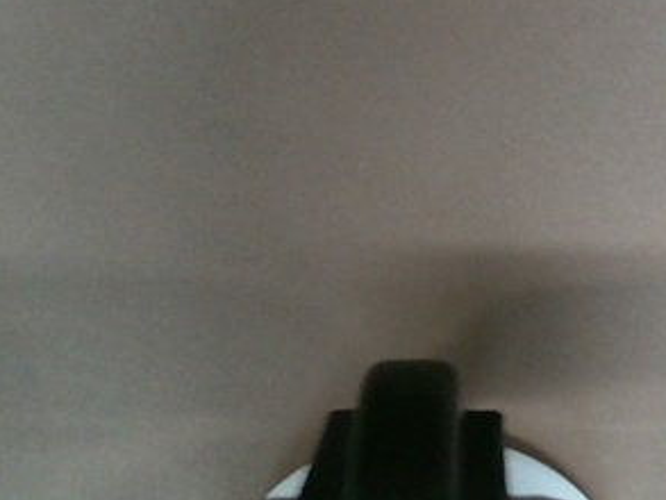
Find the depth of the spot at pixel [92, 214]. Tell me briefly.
6.8 in.
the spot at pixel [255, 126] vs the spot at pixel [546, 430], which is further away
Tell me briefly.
The spot at pixel [546, 430] is further away.
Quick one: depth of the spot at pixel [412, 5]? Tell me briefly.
Around 5.7 in.
